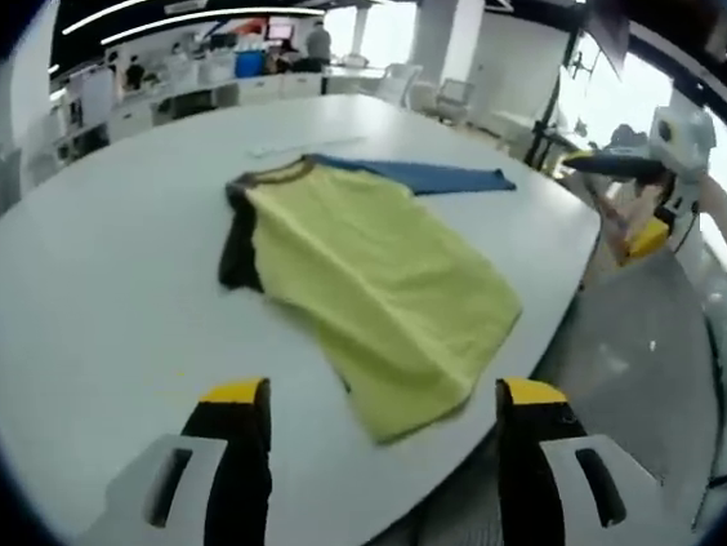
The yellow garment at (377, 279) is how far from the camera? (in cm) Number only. 28.5
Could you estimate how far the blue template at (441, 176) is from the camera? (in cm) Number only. 50.9
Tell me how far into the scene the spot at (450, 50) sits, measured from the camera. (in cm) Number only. 308.4
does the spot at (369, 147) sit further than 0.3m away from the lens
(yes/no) yes
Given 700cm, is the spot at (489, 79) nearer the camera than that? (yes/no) yes
